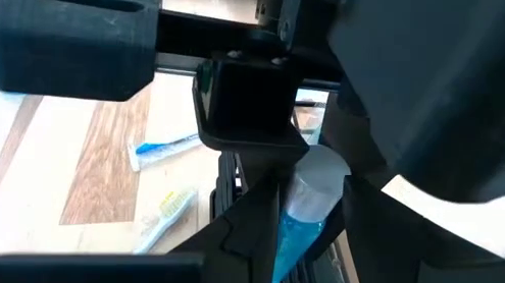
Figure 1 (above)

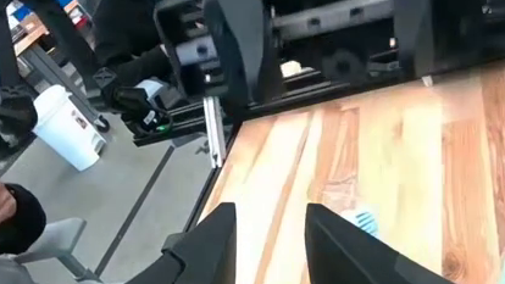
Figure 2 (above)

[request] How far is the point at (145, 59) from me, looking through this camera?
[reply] approximately 1378 mm
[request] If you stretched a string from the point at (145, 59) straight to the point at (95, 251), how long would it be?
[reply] approximately 1346 mm
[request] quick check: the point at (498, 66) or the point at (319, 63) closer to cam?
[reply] the point at (319, 63)
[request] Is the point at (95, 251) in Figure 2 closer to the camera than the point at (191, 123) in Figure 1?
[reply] nope
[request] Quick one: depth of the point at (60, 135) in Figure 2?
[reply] approximately 3002 mm
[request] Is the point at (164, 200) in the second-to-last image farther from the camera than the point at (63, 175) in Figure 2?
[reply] nope
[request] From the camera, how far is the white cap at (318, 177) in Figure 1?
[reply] approximately 113 mm
